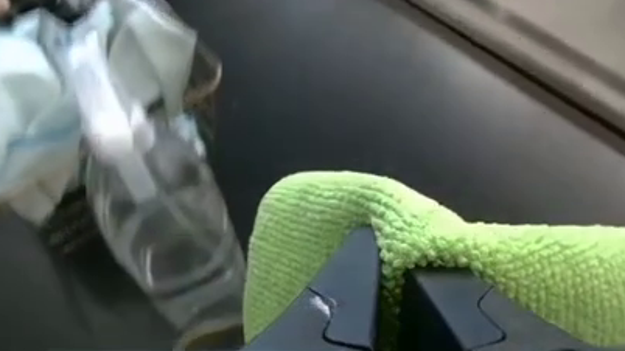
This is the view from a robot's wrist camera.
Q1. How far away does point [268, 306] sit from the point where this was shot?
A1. 12.4 cm

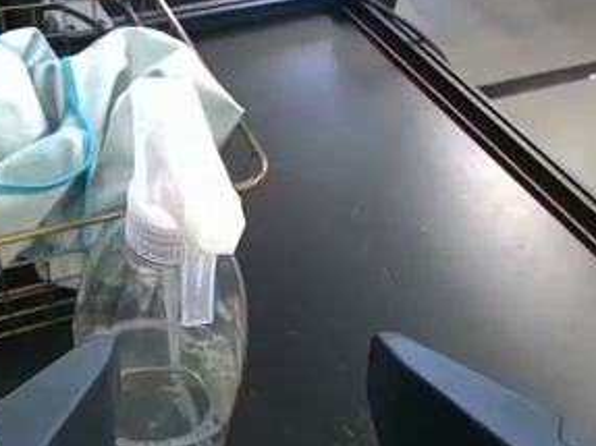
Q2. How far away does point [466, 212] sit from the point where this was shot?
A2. 59.9 cm

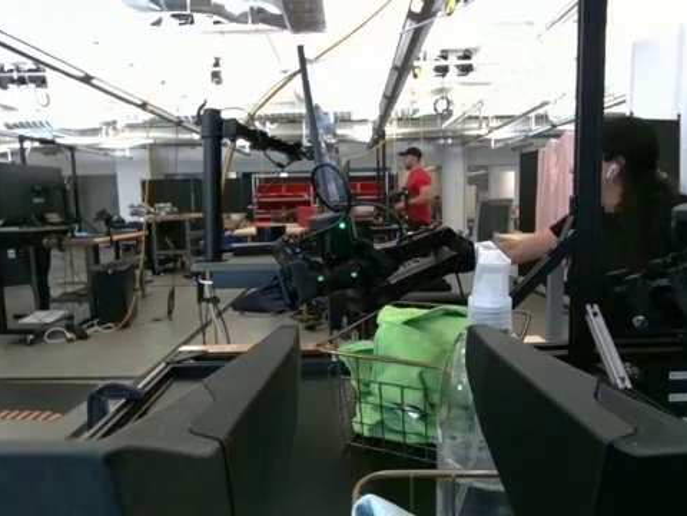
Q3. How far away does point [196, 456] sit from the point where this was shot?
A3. 5.1 cm

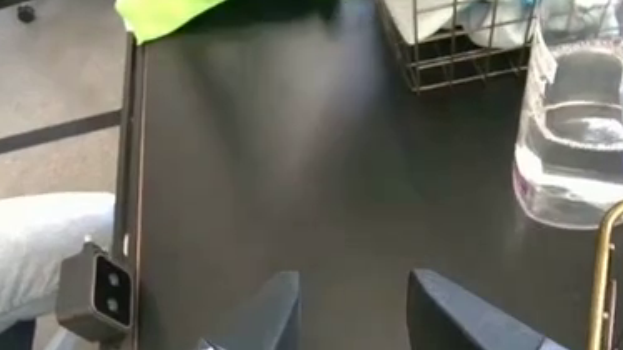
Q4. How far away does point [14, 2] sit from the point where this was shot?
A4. 66.1 cm

